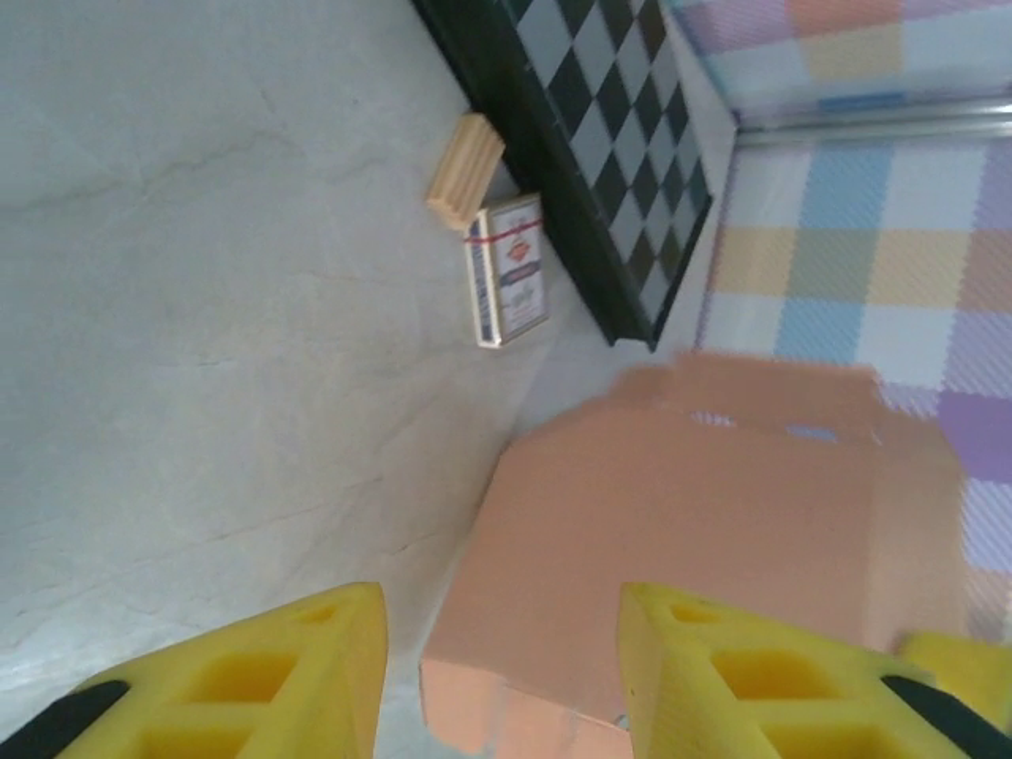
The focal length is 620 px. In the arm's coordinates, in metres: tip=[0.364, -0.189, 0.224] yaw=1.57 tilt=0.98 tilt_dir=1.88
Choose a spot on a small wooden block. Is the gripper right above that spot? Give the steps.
Small wooden block: pixel (465, 171)
Where the gripper would land: (7, 418)
Gap right in the picture ≈ 0.223 m
Gap up in the picture ≈ 0.099 m
Picture right, in the arm's axes = (cos(yaw), sin(yaw)) = (cos(1.57), sin(1.57)) = (0.001, 1.000)
Picture up, in the arm's axes = (-sin(yaw), cos(yaw)) = (-1.000, 0.001)
Move = gap right × picture right + gap up × picture up = 0.223 × (0.001, 1.000) + 0.099 × (-1.000, 0.001) = (-0.099, 0.223) m
Target = tip + move = (0.364, -0.189) + (-0.099, 0.223) = (0.265, 0.034) m
Length of the move = √((-0.099)² + 0.223²) = 0.244 m
Lined up (within 0.02 m)? 0.244 ≥ 0.02, so no
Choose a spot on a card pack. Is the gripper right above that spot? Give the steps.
Card pack: pixel (508, 271)
Where the gripper would land: (7, 418)
Gap right in the picture ≈ 0.261 m
Gap up in the picture ≈ 0.042 m
Picture right, in the arm's axes = (cos(yaw), sin(yaw)) = (cos(1.57), sin(1.57)) = (0.001, 1.000)
Picture up, in the arm's axes = (-sin(yaw), cos(yaw)) = (-1.000, 0.001)
Move = gap right × picture right + gap up × picture up = 0.261 × (0.001, 1.000) + 0.042 × (-1.000, 0.001) = (-0.042, 0.261) m
Target = tip + move = (0.364, -0.189) + (-0.042, 0.261) = (0.322, 0.072) m
Length of the move = √((-0.042)² + 0.261²) = 0.264 m
Lined up (within 0.02 m)? 0.264 ≥ 0.02, so no
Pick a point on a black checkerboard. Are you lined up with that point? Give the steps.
Black checkerboard: pixel (611, 141)
Where the gripper would land: (7, 418)
Gap right in the picture ≈ 0.343 m
Gap up in the picture ≈ 0.128 m
Picture right, in the arm's axes = (cos(yaw), sin(yaw)) = (cos(1.57), sin(1.57)) = (0.001, 1.000)
Picture up, in the arm's axes = (-sin(yaw), cos(yaw)) = (-1.000, 0.001)
Move = gap right × picture right + gap up × picture up = 0.343 × (0.001, 1.000) + 0.128 × (-1.000, 0.001) = (-0.128, 0.343) m
Target = tip + move = (0.364, -0.189) + (-0.128, 0.343) = (0.236, 0.154) m
Length of the move = √((-0.128)² + 0.343²) = 0.366 m
Lined up (within 0.02 m)? 0.366 ≥ 0.02, so no
